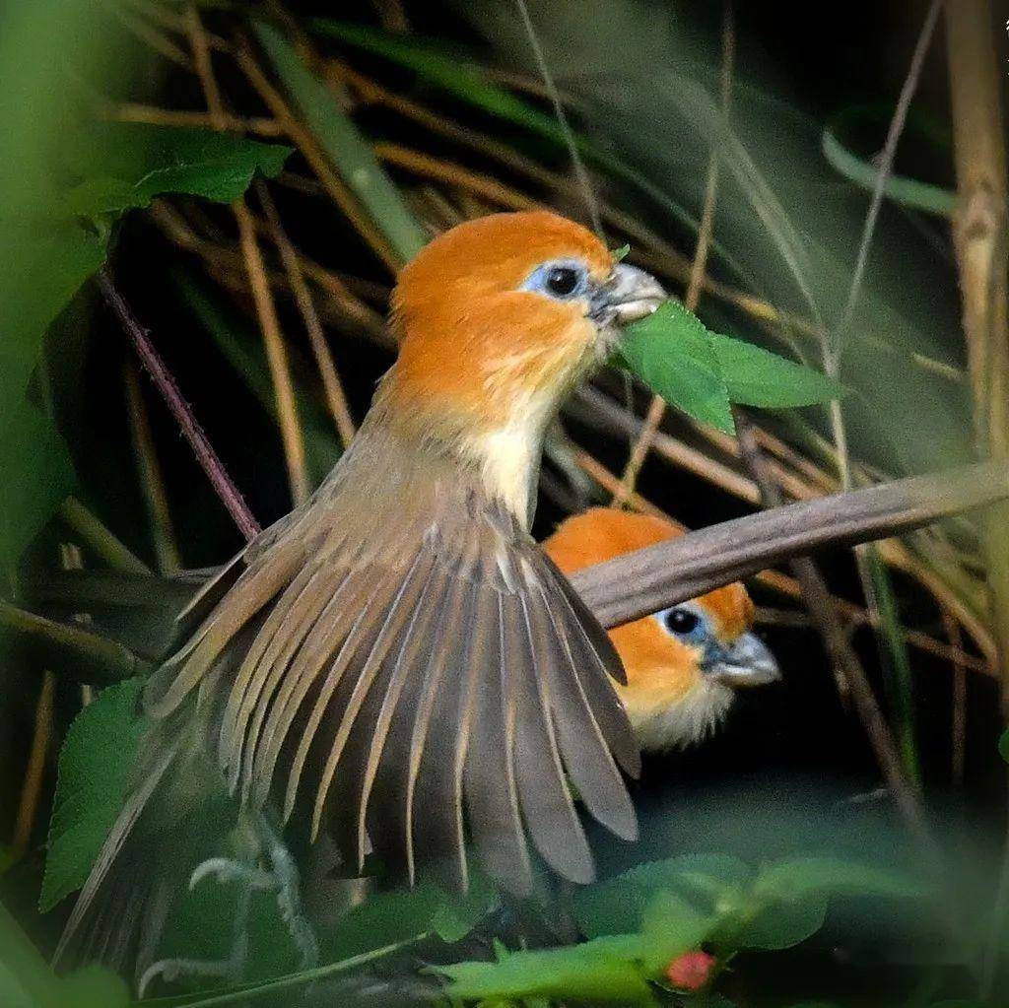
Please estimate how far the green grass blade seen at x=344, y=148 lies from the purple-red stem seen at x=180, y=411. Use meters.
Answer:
0.070
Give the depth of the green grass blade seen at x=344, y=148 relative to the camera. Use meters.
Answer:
0.349
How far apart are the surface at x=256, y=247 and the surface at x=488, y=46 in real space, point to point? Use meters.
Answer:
0.053
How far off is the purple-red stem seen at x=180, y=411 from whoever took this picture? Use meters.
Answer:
0.299
